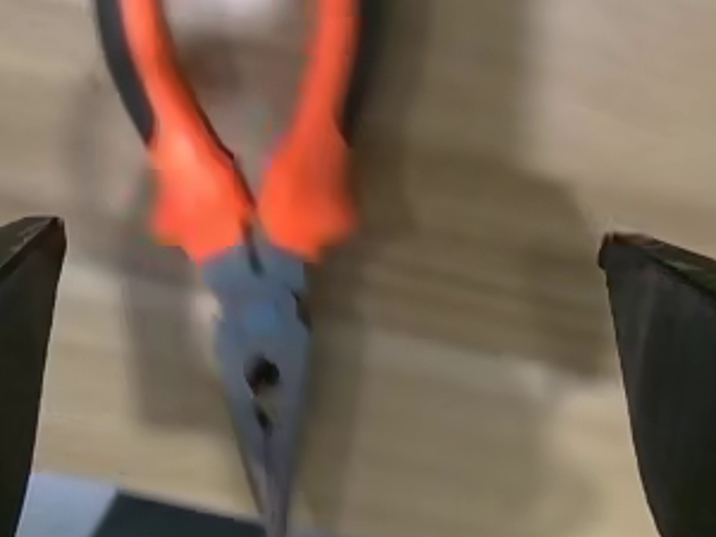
the surface at (x=187, y=406) depth value: 226 mm
camera-to-surface at (x=640, y=77) distance: 209 mm
the surface at (x=433, y=397) depth (from camera): 226 mm
measured depth of the surface at (x=309, y=406): 226 mm
depth at the surface at (x=533, y=294): 220 mm
